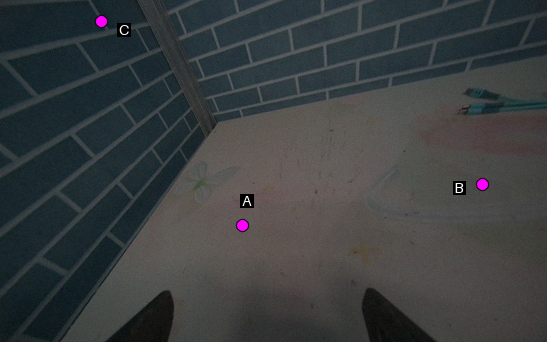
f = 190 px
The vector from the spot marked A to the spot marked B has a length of 25cm.
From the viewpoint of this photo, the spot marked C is 30cm away.
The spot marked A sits 23cm from the camera.
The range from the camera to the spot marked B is 18cm.
